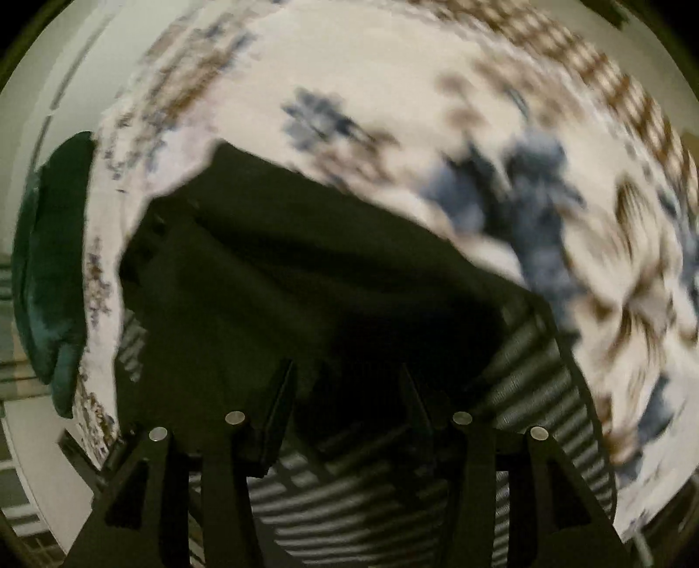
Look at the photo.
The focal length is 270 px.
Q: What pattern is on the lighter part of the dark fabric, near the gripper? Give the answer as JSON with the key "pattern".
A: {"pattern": "stripes"}
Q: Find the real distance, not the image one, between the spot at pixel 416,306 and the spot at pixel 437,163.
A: 9.2 cm
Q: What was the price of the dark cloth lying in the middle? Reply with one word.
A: Unknown
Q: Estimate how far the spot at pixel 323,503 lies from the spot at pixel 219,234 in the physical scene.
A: 24.8 cm
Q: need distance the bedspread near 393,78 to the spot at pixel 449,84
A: 4.4 cm
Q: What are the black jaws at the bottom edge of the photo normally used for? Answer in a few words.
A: Gripping and picking up objects
